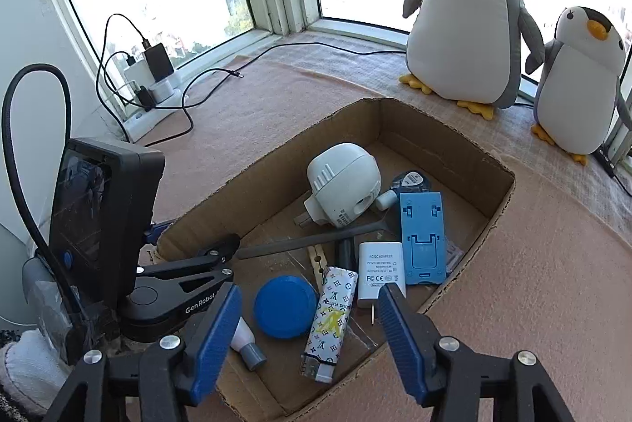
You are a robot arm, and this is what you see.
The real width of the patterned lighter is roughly 2.2 centimeters.
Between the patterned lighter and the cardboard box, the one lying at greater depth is the cardboard box.
